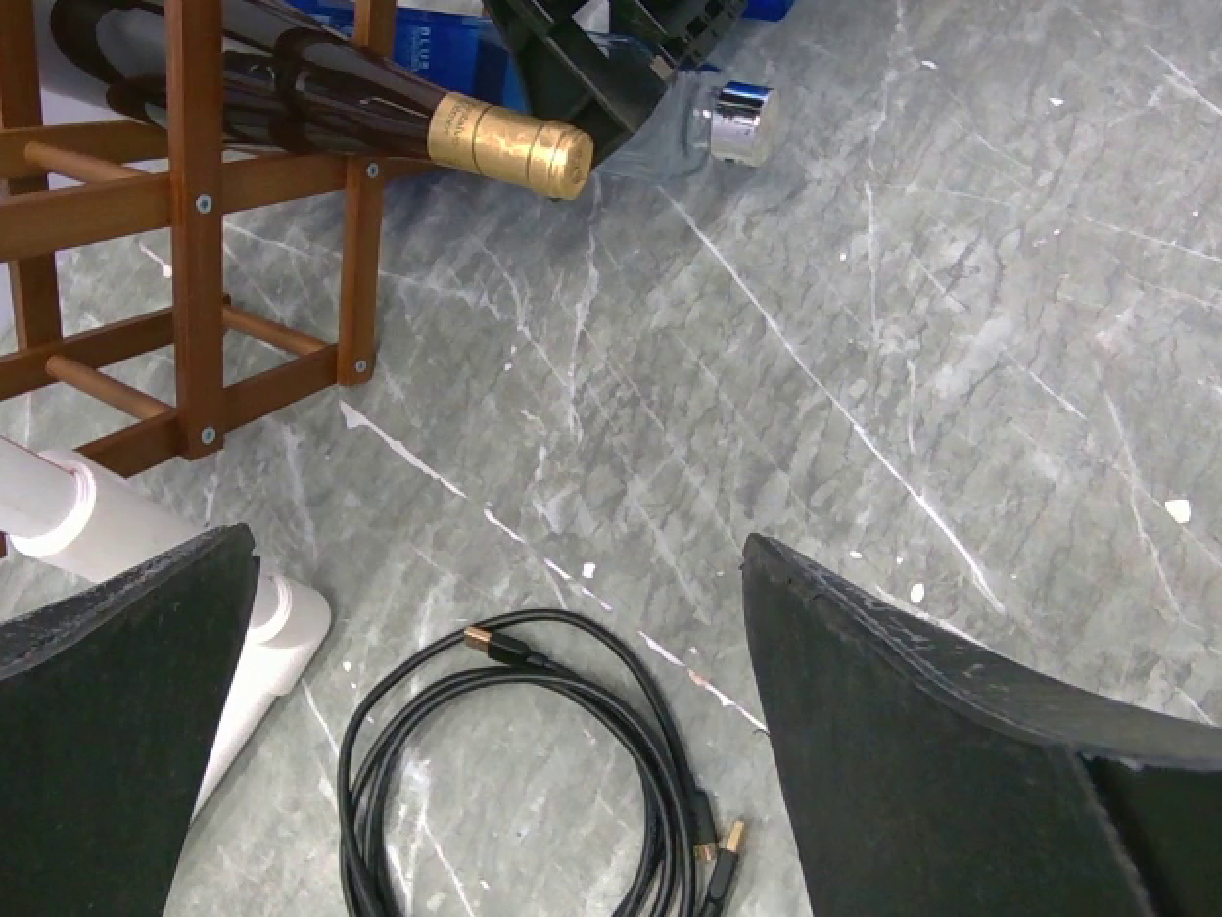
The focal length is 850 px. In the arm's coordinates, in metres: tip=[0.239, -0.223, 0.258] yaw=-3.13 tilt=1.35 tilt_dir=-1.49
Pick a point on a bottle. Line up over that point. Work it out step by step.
Bottle: at (316, 95)
Spot straight below the gripper: (672, 736)
Error right in the picture ≈ -0.117 m
Error up in the picture ≈ 0.243 m
Picture right, in the arm's axes = (cos(yaw), sin(yaw)) = (cos(-3.13), sin(-3.13)) = (-1.000, -0.012)
Picture up, in the arm's axes = (-sin(yaw), cos(yaw)) = (0.012, -1.000)
Move = error right × picture right + error up × picture up = -0.117 × (-1.000, -0.012) + 0.243 × (0.012, -1.000) = (0.120, -0.242) m
New position = tip + move = (0.239, -0.223) + (0.120, -0.242) = (0.359, -0.465) m
Distance to move = √(0.120² + (-0.242)²) = 0.270 m
Lined up already (within 0.02 m)? 0.270 ≥ 0.02, so no
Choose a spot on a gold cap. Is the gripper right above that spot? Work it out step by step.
Gold cap: at (500, 144)
Spot straight below the gripper: (672, 736)
Error right in the picture ≈ -0.039 m
Error up in the picture ≈ 0.208 m
Picture right, in the arm's axes = (cos(yaw), sin(yaw)) = (cos(-3.13), sin(-3.13)) = (-1.000, -0.012)
Picture up, in the arm's axes = (-sin(yaw), cos(yaw)) = (0.012, -1.000)
Move = error right × picture right + error up × picture up = -0.039 × (-1.000, -0.012) + 0.208 × (0.012, -1.000) = (0.041, -0.208) m
New position = tip + move = (0.239, -0.223) + (0.041, -0.208) = (0.280, -0.431) m
Distance to move = √(0.041² + (-0.208)²) = 0.212 m
Lined up (within 0.02 m)? 0.212 ≥ 0.02, so no
